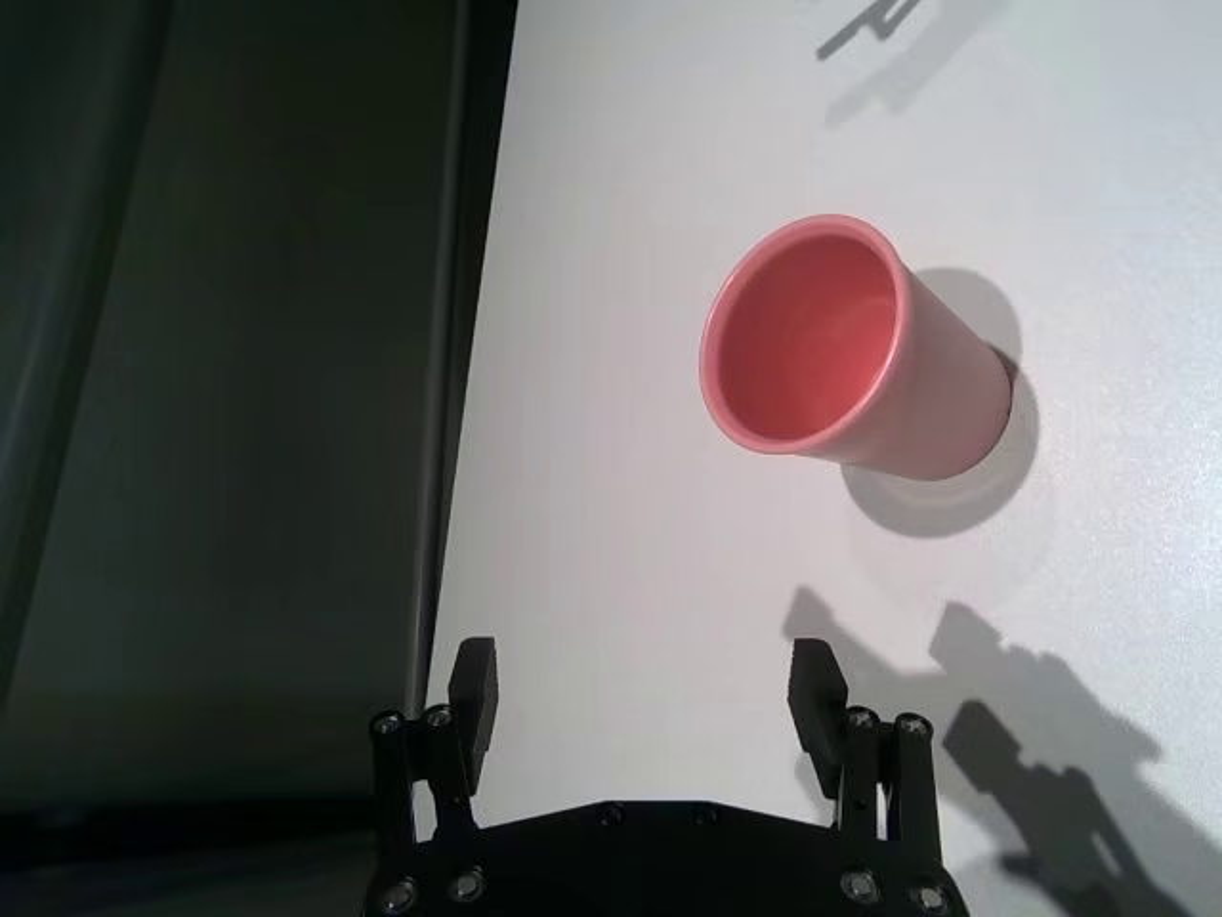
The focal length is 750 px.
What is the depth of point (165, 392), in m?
0.804
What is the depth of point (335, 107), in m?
1.049
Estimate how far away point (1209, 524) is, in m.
0.189
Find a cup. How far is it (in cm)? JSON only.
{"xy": [852, 363], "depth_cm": 24.8}
